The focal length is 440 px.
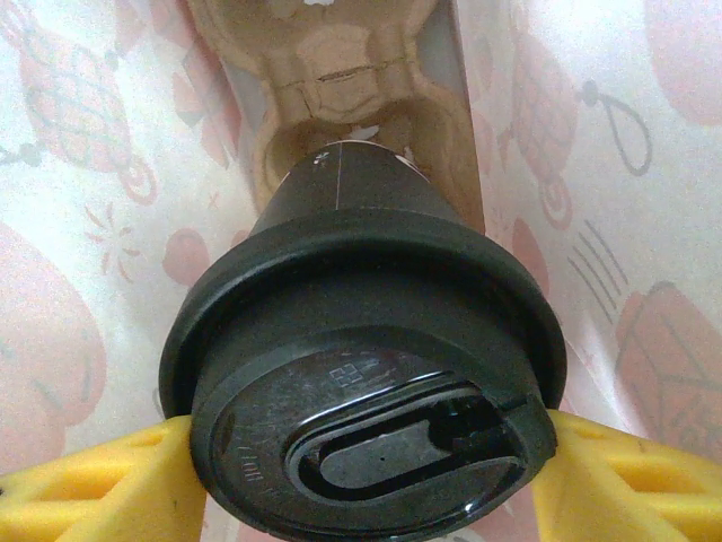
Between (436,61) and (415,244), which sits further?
(436,61)

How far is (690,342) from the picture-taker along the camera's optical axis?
0.086 m

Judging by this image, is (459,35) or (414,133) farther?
(414,133)

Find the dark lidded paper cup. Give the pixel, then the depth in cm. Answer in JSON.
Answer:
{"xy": [361, 283], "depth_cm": 7.3}

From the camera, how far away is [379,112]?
0.199 metres

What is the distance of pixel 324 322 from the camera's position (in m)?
0.068

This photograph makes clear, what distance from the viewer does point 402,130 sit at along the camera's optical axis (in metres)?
0.210

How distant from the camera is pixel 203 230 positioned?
0.164 meters

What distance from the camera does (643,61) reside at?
0.078 m

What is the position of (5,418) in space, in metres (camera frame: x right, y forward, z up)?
(-0.066, 0.080, -0.027)

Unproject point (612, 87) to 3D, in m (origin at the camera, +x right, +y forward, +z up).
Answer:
(0.051, 0.089, 0.038)

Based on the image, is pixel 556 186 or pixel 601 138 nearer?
pixel 601 138

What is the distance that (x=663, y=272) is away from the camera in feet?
0.290

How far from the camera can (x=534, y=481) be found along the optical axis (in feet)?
0.289

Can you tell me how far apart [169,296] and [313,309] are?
8.4 cm

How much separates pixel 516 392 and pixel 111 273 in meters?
0.103

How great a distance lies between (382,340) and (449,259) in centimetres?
2.0

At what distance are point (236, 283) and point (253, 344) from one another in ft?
0.039
